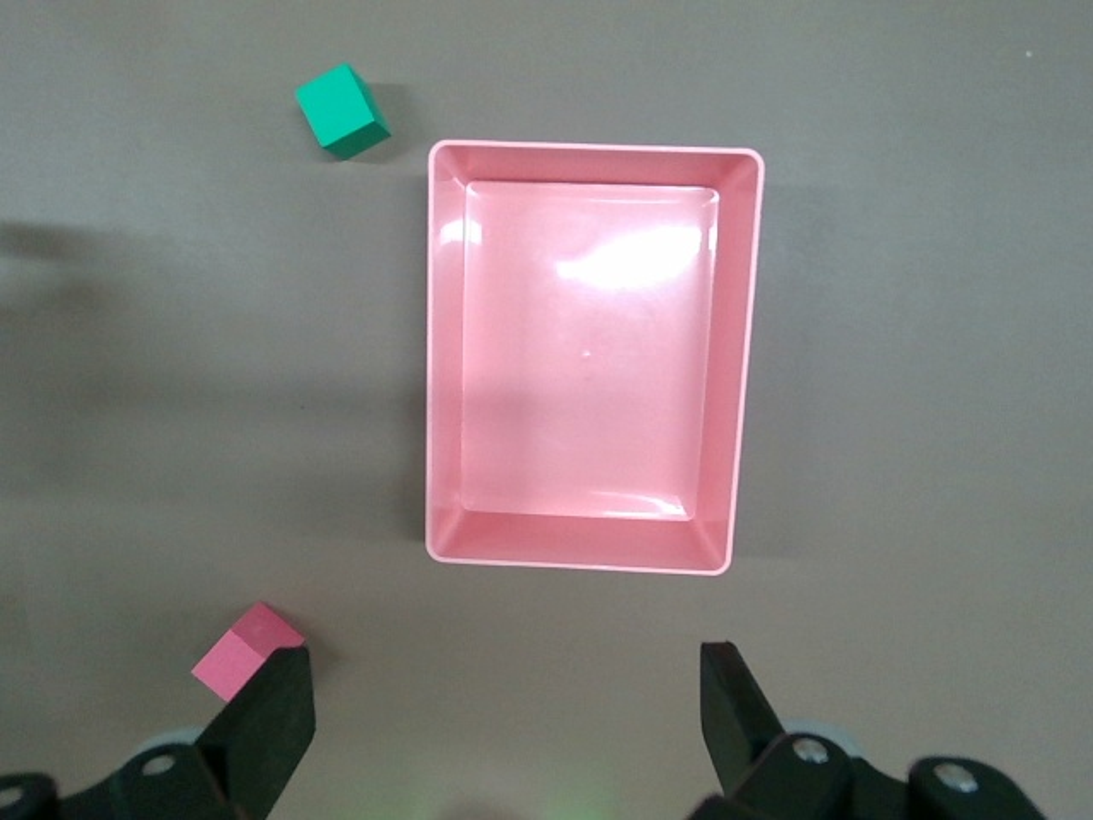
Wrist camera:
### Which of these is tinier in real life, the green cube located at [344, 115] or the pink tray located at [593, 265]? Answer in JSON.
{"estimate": "green cube"}

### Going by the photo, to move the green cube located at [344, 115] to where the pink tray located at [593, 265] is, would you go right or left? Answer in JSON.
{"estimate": "right"}

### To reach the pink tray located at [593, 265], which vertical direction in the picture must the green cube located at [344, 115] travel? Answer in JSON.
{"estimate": "down"}

